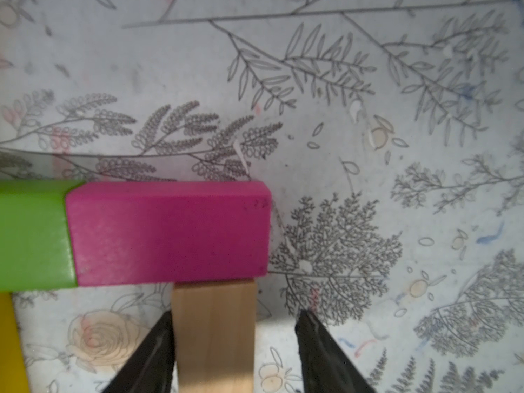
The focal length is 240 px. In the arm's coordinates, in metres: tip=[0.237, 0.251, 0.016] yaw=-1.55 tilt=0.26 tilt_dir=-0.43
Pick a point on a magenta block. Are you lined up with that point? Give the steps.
Magenta block: at (151, 232)
Going straight down, the gripper lands at: (239, 324)
Offset right in the picture ≈ -0.028 m
Offset up in the picture ≈ 0.043 m
Picture right, in the arm's axes = (cos(yaw), sin(yaw)) = (cos(-1.55), sin(-1.55)) = (0.021, -1.000)
Picture up, in the arm's axes = (-sin(yaw), cos(yaw)) = (1.000, 0.021)
Move = offset right * picture right + offset up * picture up = -0.028 * (0.021, -1.000) + 0.043 * (1.000, 0.021) = (0.042, 0.029) m
Goal = tip + move = (0.237, 0.251) + (0.042, 0.029) = (0.279, 0.280) m
Distance to move = sqrt(0.042^2 + 0.029^2) = 0.051 m
Lined up (within 0.02 m)? 0.051 >= 0.02, so no
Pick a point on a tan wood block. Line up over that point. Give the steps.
Tan wood block: at (211, 307)
Going straight down, the gripper lands at: (239, 324)
Offset right in the picture ≈ -0.011 m
Offset up in the picture ≈ 0.015 m
Picture right, in the arm's axes = (cos(yaw), sin(yaw)) = (cos(-1.55), sin(-1.55)) = (0.021, -1.000)
Picture up, in the arm's axes = (-sin(yaw), cos(yaw)) = (1.000, 0.021)
Move = offset right * picture right + offset up * picture up = -0.011 * (0.021, -1.000) + 0.015 * (1.000, 0.021) = (0.015, 0.011) m
Goal = tip + move = (0.237, 0.251) + (0.015, 0.011) = (0.252, 0.262) m
Distance to move = sqrt(0.015^2 + 0.011^2) = 0.019 m
Lined up before moving (within 0.02 m)? 0.019 < 0.02, so yes
